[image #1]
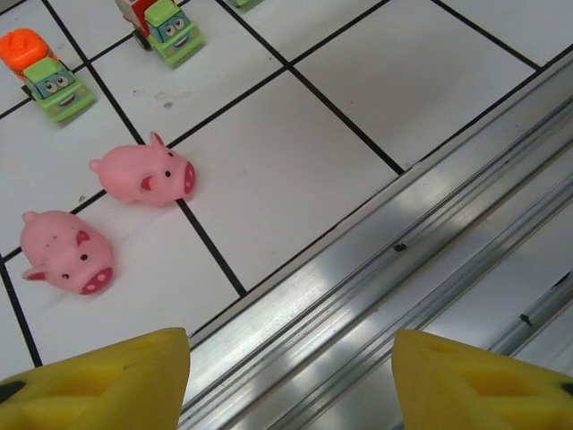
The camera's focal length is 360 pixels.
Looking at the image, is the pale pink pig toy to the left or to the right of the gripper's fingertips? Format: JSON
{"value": "left"}
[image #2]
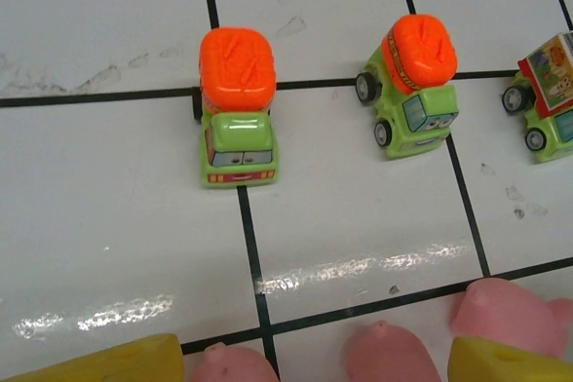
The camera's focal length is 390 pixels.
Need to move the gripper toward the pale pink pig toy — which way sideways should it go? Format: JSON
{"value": "right"}
